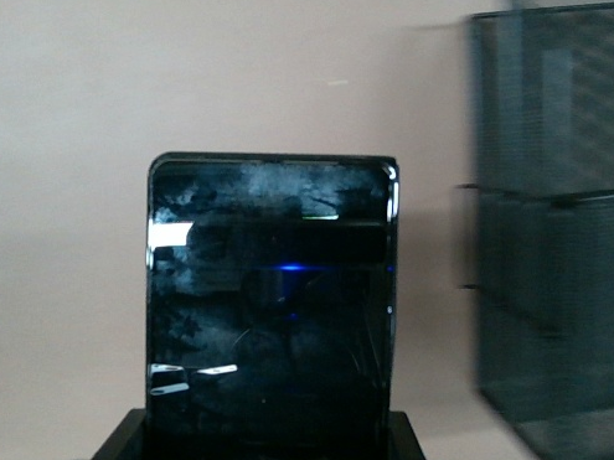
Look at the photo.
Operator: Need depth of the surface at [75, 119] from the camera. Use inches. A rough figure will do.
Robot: 15
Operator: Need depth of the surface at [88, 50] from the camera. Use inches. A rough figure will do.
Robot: 15
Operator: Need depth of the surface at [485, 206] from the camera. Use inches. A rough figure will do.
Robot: 16
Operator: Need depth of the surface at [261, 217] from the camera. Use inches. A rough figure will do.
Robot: 5
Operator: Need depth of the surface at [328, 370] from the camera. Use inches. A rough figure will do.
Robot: 5
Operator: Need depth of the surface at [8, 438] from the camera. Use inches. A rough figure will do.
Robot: 16
